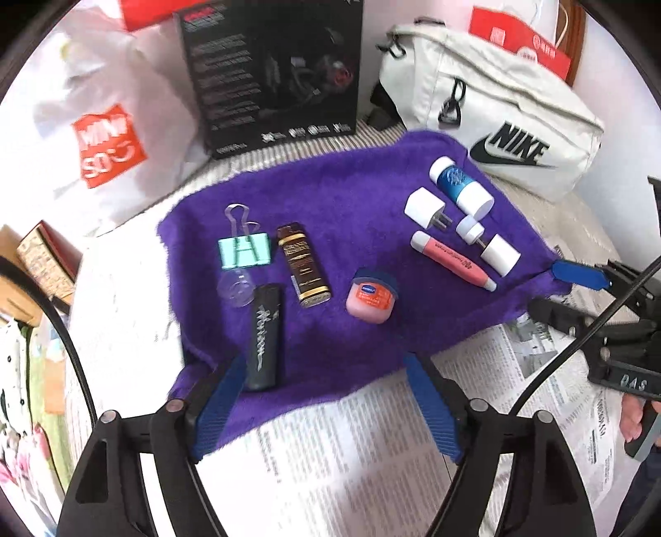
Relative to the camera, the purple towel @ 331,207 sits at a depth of 9.6 inches.
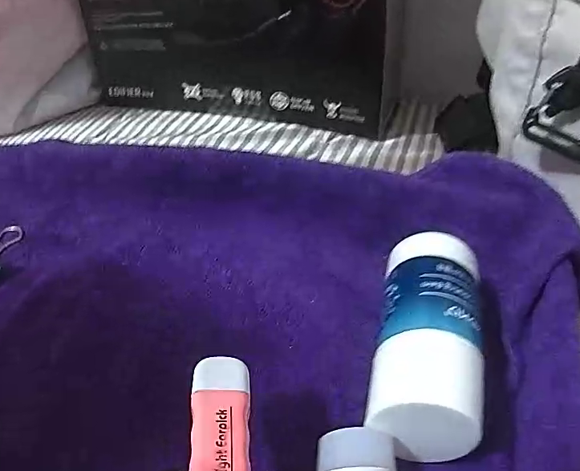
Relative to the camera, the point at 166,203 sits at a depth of 9.3 inches.
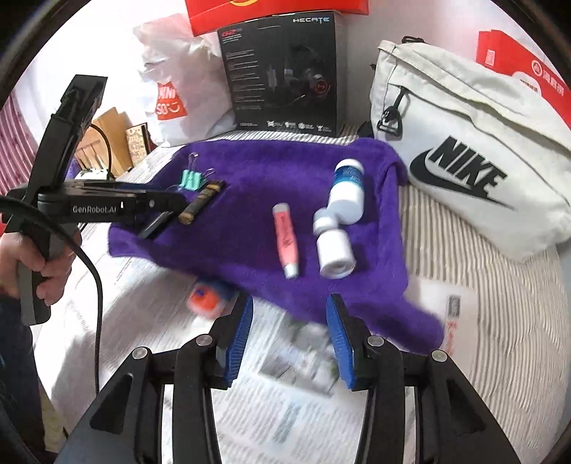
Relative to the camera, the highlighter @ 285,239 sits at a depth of 8.1 inches.
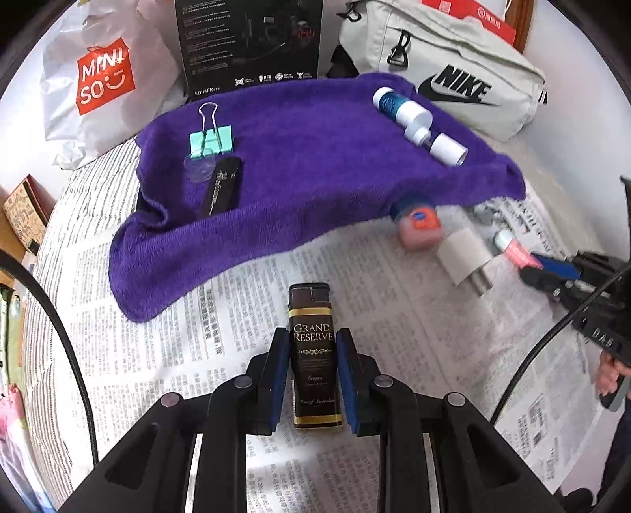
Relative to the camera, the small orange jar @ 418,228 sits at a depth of 5.7 inches.
